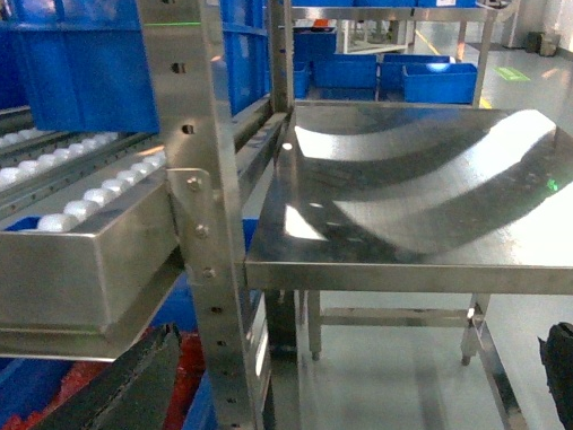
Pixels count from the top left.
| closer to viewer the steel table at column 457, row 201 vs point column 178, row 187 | point column 178, row 187 |
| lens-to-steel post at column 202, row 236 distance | 43.3 cm |
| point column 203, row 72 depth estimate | 36.0 cm |
